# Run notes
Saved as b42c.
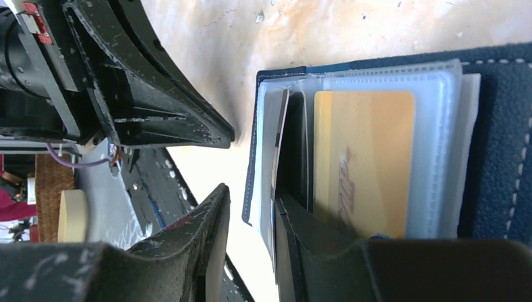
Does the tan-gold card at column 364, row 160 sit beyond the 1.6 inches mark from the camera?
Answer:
Yes
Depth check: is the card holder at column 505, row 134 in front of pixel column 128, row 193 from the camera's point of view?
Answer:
Yes
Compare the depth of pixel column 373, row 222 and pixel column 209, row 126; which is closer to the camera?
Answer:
Pixel column 373, row 222
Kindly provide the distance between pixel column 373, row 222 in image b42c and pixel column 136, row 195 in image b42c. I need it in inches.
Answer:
About 13.6 inches
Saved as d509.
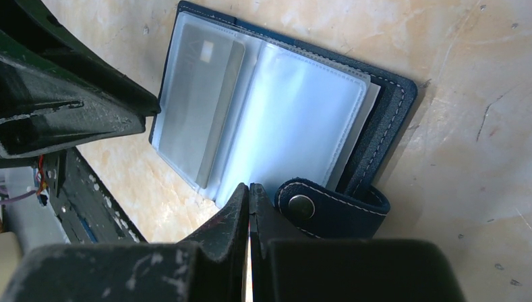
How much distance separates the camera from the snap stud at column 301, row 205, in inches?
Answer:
About 4.9 inches
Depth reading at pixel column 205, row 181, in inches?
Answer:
About 6.9 inches
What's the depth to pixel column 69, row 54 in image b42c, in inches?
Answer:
About 6.1 inches
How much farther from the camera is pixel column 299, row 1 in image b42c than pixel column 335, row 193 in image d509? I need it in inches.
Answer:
2.0 inches
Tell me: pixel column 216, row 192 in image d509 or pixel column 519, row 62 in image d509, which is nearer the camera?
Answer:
Pixel column 519, row 62 in image d509
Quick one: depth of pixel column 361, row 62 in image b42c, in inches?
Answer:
About 5.4 inches
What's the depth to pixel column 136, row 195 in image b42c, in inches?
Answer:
About 14.8 inches
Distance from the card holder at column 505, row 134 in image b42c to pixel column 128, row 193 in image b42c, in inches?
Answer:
About 16.3 inches
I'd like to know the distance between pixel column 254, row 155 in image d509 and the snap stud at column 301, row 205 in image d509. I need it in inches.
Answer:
About 1.5 inches
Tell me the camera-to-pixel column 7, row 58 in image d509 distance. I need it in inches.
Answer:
About 5.4 inches
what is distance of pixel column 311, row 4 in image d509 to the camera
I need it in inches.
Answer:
About 5.1 inches
